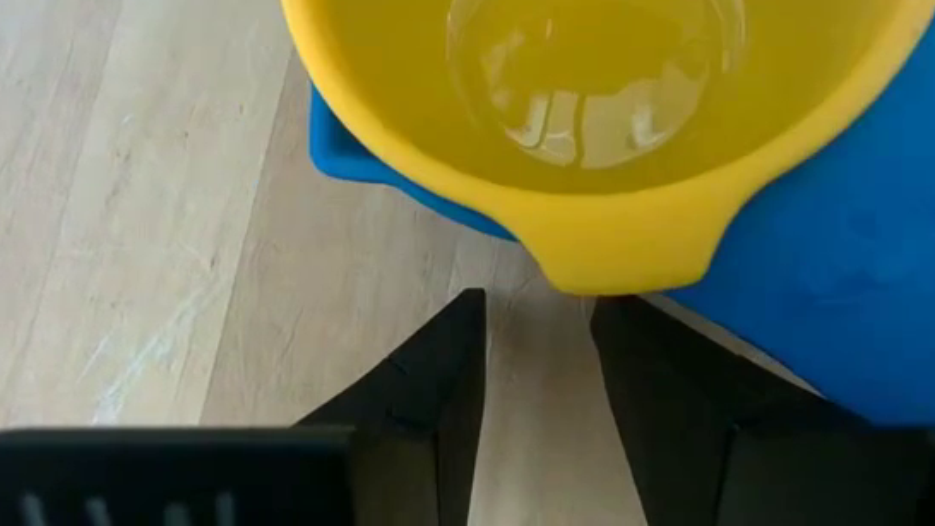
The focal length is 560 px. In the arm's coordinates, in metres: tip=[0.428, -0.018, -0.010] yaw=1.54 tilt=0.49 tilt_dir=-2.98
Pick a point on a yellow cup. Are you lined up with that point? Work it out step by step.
Yellow cup: pixel (591, 64)
Where the gripper would land: (547, 319)
Error right in the image ≈ 0.010 m
Error up in the image ≈ 0.047 m
Image right, in the arm's axes = (cos(yaw), sin(yaw)) = (cos(1.54), sin(1.54)) = (0.031, 1.000)
Image up, in the arm's axes = (-sin(yaw), cos(yaw)) = (-1.000, 0.031)
Move = error right × image right + error up × image up = 0.010 × (0.031, 1.000) + 0.047 × (-1.000, 0.031) = (-0.047, 0.011) m
Target = tip + move = (0.428, -0.018) + (-0.047, 0.011) = (0.381, -0.007) m
Distance to move = √((-0.047)² + 0.011²) = 0.048 m
Lined up (within 0.02 m)? 0.048 ≥ 0.02, so no
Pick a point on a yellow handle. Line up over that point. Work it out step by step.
Yellow handle: pixel (622, 244)
Where the gripper would land: (547, 319)
Error right in the image ≈ 0.010 m
Error up in the image ≈ 0.010 m
Image right, in the arm's axes = (cos(yaw), sin(yaw)) = (cos(1.54), sin(1.54)) = (0.031, 1.000)
Image up, in the arm's axes = (-sin(yaw), cos(yaw)) = (-1.000, 0.031)
Move = error right × image right + error up × image up = 0.010 × (0.031, 1.000) + 0.010 × (-1.000, 0.031) = (-0.010, 0.010) m
Target = tip + move = (0.428, -0.018) + (-0.010, 0.010) = (0.418, -0.008) m
Distance to move = √((-0.010)² + 0.010²) = 0.014 m
Lined up before the move (within 0.02 m)? 0.014 < 0.02, so yes
